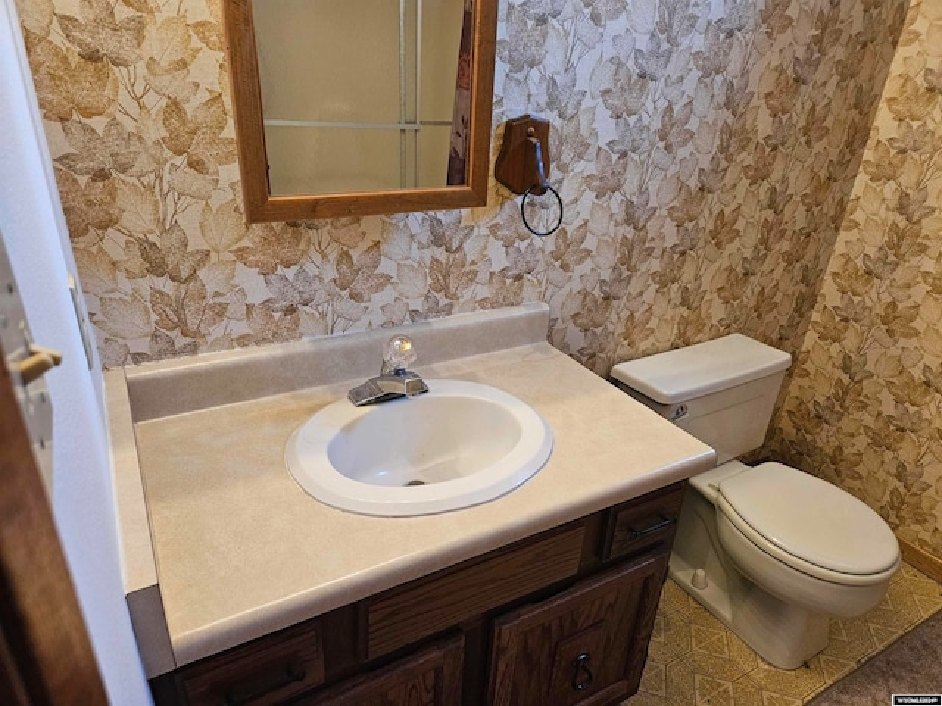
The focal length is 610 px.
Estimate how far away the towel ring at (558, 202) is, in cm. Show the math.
Endpoints: (545, 185), (544, 237)
Actual span: about 11.2 cm
Span in pixels = sqrt((545 - 544)^2 + (237 - 185)^2) = 52 px
Depth = focal length * actual span / span in pixels = 610 * 11.2 / 52 = 131.4 cm
